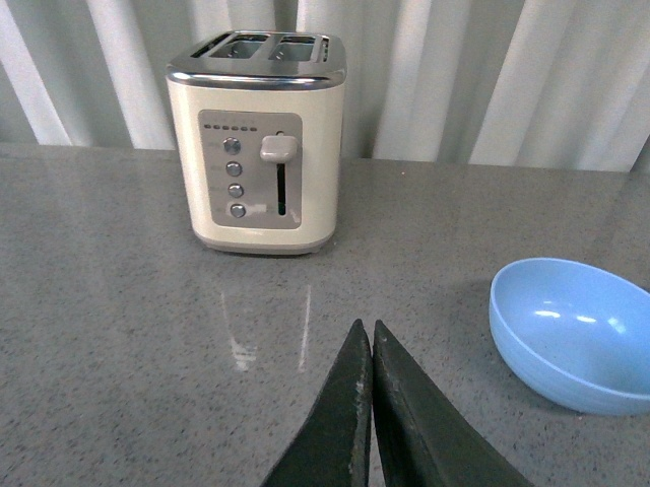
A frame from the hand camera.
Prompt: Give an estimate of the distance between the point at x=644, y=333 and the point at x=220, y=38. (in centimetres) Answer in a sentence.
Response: Measured in 3D, the distance from the point at x=644, y=333 to the point at x=220, y=38 is 49.9 cm.

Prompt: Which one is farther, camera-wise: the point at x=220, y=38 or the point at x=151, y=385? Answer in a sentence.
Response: Of the point at x=220, y=38 and the point at x=151, y=385, the more remote from the camera is the point at x=220, y=38.

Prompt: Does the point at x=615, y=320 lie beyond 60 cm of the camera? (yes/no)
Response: no

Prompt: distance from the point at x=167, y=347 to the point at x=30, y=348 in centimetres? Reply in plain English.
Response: Straight-line distance, the point at x=167, y=347 to the point at x=30, y=348: 10.5 cm.

